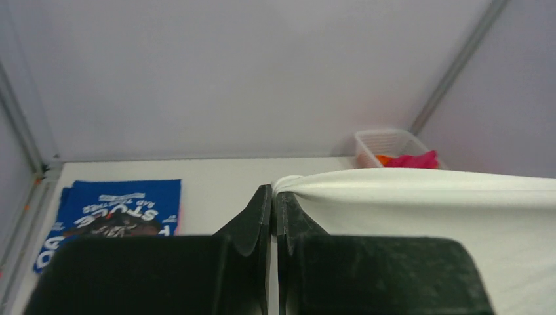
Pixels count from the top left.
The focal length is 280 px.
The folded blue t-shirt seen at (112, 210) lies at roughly 24.0 in from the camera.
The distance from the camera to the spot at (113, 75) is 25.3 in.
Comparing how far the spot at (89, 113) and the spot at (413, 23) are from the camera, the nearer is the spot at (89, 113).
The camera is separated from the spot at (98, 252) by 1.3 in.
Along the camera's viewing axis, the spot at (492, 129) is 32.0 in out.
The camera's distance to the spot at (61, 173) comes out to 28.2 in.
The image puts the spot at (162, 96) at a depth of 28.0 in.
